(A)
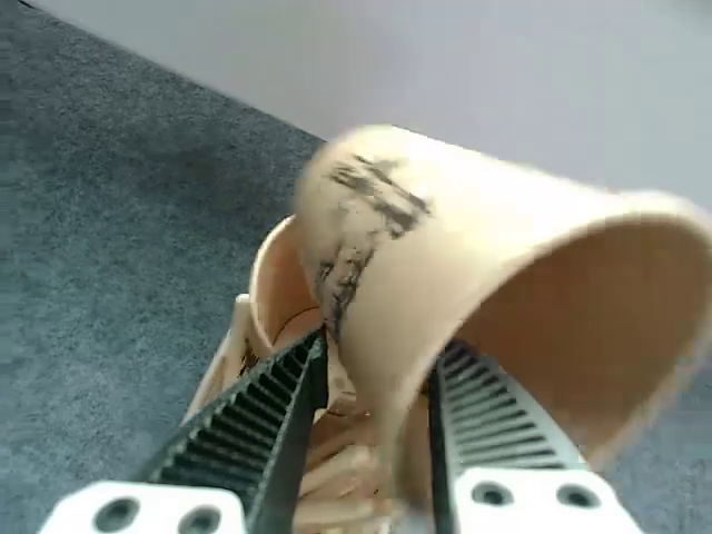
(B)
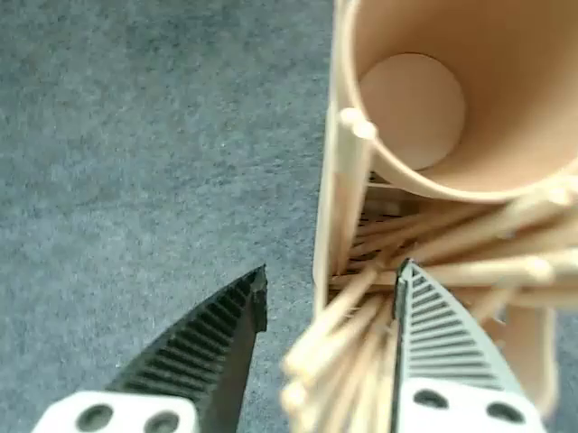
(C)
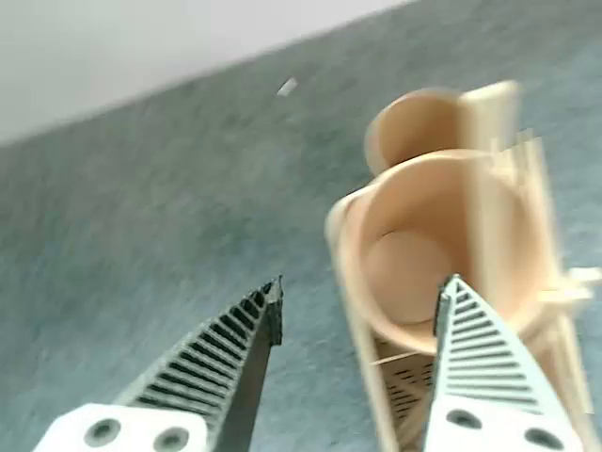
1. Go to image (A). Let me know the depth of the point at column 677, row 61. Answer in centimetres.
29.2cm
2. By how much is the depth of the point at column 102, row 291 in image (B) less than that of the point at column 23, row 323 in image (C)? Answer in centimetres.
7.8cm
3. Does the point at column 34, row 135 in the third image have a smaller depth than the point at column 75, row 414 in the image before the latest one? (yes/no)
no
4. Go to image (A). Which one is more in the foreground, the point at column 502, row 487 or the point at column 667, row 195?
the point at column 502, row 487
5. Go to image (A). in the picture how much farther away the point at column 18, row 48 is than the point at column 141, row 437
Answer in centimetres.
11.8cm
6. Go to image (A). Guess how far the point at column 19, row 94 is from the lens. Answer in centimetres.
39.8cm
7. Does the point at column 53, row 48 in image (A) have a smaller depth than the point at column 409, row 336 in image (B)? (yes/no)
no
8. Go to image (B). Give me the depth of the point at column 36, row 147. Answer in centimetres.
30.2cm
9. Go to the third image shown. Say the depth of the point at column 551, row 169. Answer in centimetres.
35.0cm
